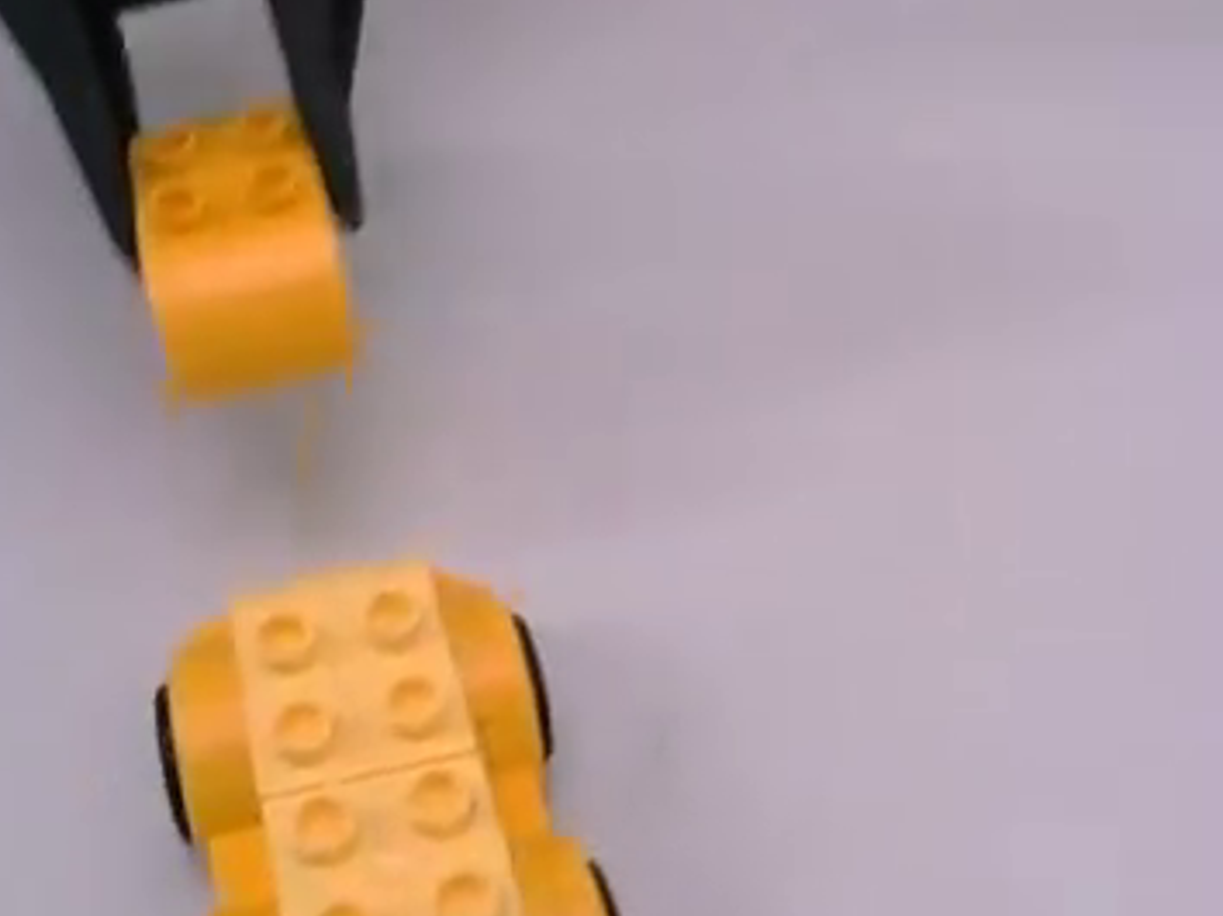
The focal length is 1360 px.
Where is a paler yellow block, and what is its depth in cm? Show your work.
Position in the image: (243, 257)
Edge pixels: (141, 275), (337, 230)
Span in the image = √((337 - 141)² + (275 - 230)²) = 201 px
Real span ≈ 3.2 cm
Distance from the camera = focal length · real span / span in the image = 1360 · 3.2 / 201 = 21.7 cm
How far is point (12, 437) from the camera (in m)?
0.28
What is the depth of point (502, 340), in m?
0.31
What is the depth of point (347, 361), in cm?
23.2
